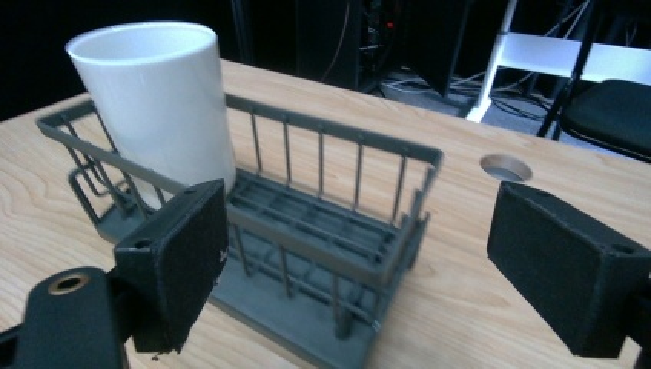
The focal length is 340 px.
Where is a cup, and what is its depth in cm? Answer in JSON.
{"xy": [145, 63], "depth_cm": 15.3}
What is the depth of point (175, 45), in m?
0.21
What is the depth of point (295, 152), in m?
0.36
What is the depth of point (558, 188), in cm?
31.5
